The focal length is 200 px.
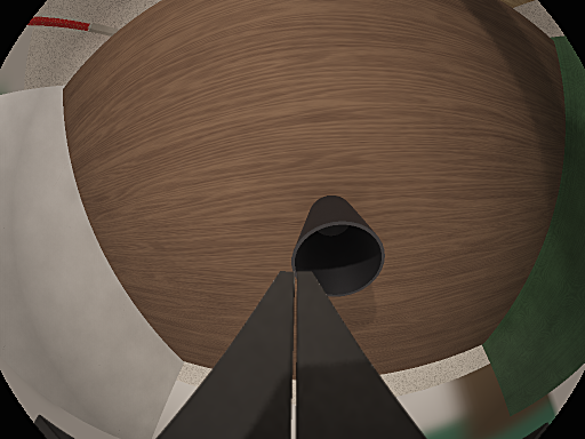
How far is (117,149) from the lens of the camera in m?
0.248

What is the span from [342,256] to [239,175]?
0.163m

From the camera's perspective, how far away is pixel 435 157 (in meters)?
0.214

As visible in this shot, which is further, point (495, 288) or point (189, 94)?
point (495, 288)

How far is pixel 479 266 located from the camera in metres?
0.278

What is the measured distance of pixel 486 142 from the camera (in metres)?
0.188

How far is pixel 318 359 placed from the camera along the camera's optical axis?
0.145ft

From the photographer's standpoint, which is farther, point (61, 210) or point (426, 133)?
point (61, 210)

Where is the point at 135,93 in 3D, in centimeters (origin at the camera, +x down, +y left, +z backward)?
(-19.4, 24.2, -20.6)

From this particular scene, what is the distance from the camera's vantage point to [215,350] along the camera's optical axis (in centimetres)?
47.8

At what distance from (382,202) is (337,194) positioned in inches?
2.42

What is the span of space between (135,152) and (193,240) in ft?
0.585

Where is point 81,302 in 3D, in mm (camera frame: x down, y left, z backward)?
(197, 501, -270)

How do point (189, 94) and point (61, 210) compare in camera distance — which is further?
point (61, 210)

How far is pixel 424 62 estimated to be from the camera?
0.162 metres

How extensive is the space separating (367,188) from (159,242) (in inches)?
14.07

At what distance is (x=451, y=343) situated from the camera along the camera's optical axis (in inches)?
15.73
